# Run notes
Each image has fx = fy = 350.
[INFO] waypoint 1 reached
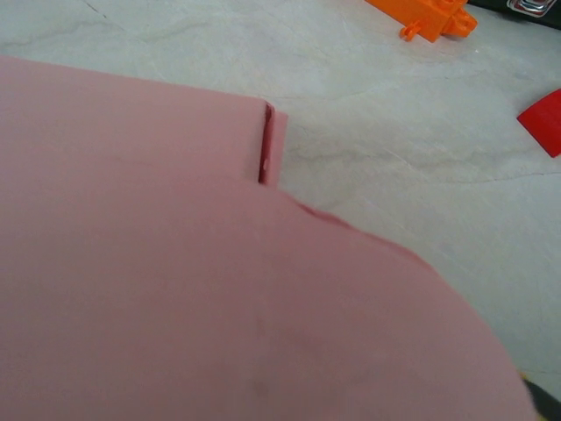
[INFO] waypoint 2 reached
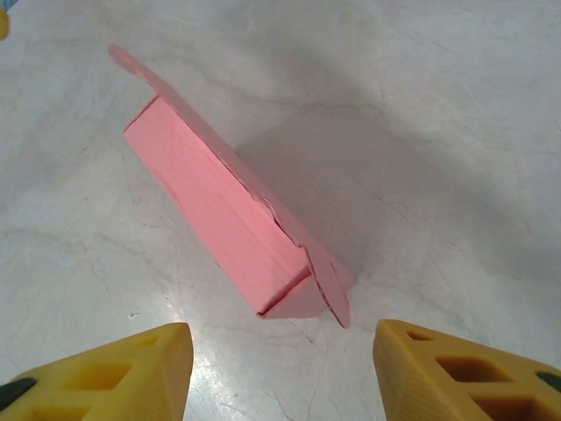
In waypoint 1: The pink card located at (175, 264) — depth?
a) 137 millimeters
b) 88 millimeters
a)
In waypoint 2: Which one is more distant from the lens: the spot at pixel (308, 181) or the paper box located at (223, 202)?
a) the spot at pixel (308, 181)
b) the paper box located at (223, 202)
a)
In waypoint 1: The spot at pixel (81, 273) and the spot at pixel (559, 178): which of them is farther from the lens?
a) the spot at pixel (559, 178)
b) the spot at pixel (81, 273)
a)
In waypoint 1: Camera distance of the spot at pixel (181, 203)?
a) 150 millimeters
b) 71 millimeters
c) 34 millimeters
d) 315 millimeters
a)
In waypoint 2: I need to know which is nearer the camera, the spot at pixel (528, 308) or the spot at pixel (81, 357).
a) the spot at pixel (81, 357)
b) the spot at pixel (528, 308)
a)
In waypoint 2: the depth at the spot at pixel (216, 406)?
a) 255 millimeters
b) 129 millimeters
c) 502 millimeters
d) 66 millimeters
a)
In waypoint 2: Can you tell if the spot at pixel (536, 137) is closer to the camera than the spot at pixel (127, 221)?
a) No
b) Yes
b)
